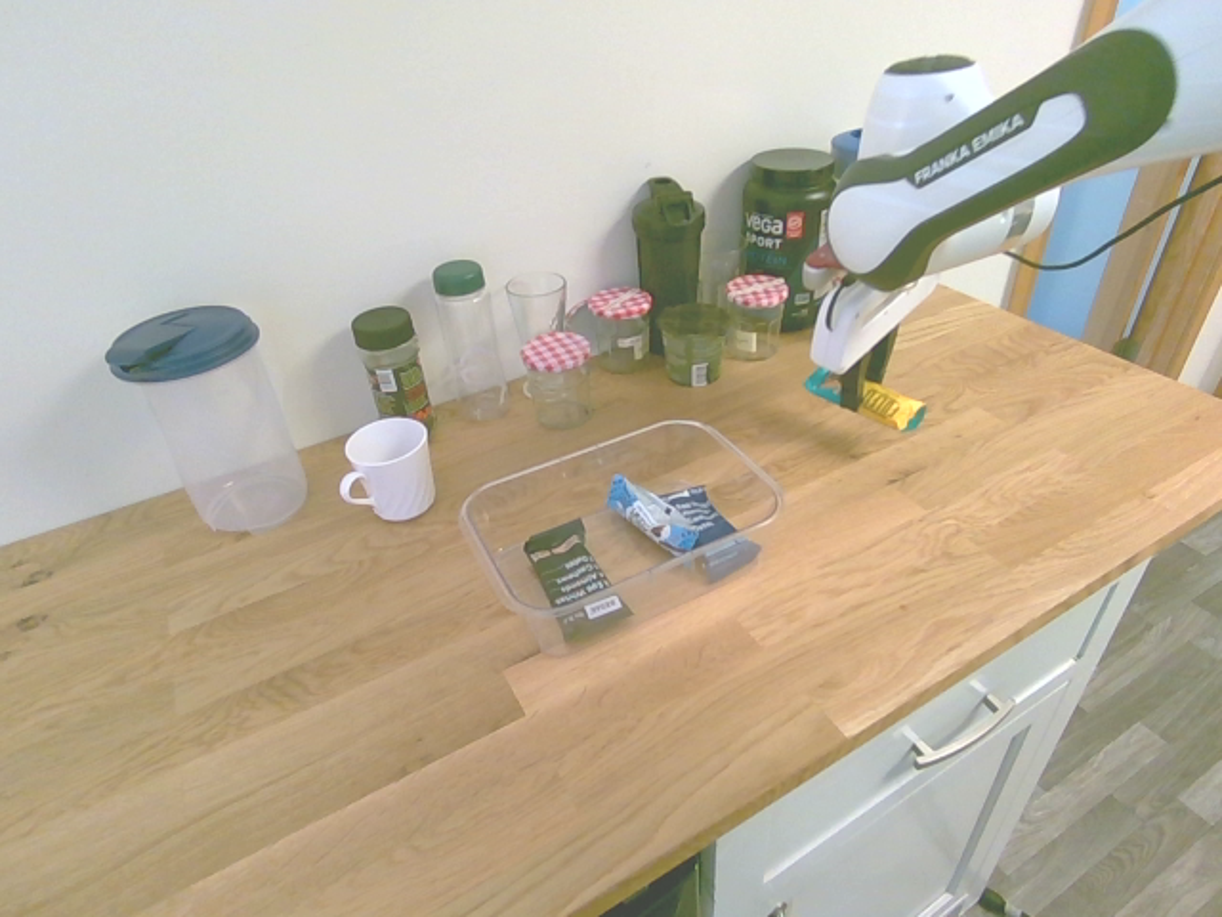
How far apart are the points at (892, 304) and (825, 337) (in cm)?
9.2
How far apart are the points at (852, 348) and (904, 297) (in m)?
0.09
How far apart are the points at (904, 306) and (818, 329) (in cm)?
12.2
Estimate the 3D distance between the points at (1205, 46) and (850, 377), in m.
0.45
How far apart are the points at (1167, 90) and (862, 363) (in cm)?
40.2
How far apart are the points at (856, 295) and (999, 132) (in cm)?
24.6
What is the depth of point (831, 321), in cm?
68.3
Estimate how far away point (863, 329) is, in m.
0.71
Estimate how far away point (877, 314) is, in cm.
72.0
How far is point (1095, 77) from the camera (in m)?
0.39
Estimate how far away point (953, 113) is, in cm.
57.6
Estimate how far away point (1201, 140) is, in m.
0.39
